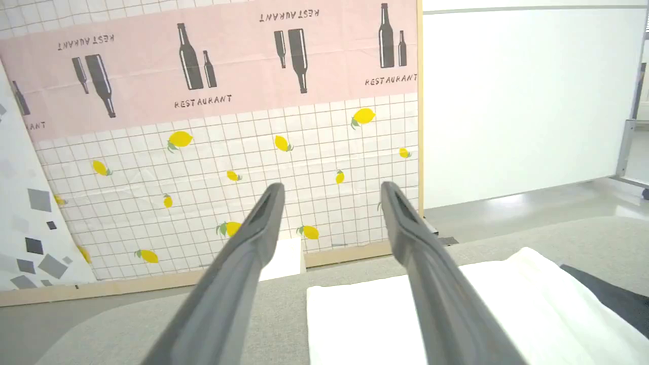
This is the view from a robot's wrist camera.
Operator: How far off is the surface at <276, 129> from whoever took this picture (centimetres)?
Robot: 80.7
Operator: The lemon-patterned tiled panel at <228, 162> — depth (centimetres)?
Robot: 82.3
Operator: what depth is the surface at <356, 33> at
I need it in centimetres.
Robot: 74.7
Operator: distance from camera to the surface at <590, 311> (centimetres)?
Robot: 24.8
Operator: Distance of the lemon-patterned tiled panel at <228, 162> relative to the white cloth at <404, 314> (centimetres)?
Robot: 69.9
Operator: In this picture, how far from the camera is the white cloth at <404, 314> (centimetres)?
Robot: 29.7
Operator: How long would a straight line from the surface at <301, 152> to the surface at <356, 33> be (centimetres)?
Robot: 40.1
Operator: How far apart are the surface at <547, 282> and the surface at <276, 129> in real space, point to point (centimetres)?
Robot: 72.4
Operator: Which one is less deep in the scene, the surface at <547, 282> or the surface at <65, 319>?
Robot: surface at <547, 282>
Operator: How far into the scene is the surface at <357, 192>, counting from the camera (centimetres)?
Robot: 89.8
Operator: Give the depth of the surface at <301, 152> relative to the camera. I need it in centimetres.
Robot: 83.7
